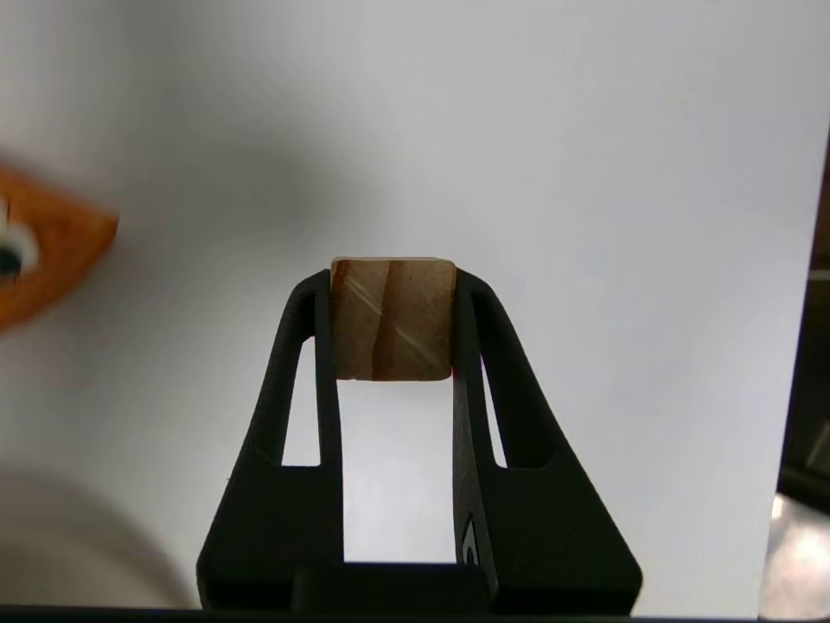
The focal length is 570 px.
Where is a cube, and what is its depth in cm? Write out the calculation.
Location: (394, 317)
Endpoints: (393, 258), (393, 381)
Size in the image = 381 - 258 = 123 px
True size ≈ 2.8 cm
Distance from the camera = focal length × true size / size in the image = 570 × 2.8 / 123 = 13.0 cm
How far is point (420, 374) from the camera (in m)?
0.128
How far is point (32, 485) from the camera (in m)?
0.237
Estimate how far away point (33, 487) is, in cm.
23.7
